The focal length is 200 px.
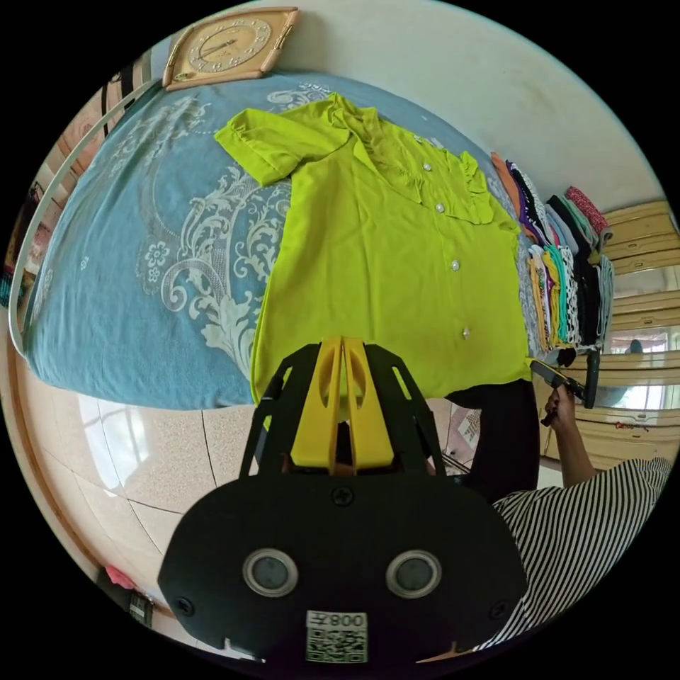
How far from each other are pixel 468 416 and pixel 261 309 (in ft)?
5.037

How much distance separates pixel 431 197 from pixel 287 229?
37.9 cm

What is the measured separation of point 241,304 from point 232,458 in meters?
0.917

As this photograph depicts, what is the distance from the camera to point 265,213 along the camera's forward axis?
0.881 feet

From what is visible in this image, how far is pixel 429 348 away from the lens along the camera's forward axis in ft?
1.162

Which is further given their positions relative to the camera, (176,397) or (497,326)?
(497,326)

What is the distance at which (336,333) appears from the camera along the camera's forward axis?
0.294 m

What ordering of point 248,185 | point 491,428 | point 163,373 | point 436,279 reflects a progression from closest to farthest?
1. point 163,373
2. point 248,185
3. point 436,279
4. point 491,428

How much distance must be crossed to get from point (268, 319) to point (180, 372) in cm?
14.9

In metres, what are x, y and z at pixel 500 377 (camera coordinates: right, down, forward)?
(0.444, 0.085, 0.450)

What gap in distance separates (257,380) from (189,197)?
13.21 inches

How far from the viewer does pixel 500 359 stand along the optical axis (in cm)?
44.3

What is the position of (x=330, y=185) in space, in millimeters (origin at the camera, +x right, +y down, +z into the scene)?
(-21, -285, 286)

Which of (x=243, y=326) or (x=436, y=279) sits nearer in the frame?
(x=243, y=326)

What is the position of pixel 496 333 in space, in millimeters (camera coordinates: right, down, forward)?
(410, -36, 436)

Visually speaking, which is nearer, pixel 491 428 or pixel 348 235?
pixel 348 235

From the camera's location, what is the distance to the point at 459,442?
122.9cm

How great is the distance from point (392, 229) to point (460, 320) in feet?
0.784

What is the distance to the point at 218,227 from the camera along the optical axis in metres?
0.242

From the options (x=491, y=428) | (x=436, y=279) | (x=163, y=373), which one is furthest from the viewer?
(x=491, y=428)

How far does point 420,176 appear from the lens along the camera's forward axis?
37.6 cm

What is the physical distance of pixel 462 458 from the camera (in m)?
1.256

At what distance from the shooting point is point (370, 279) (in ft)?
1.047
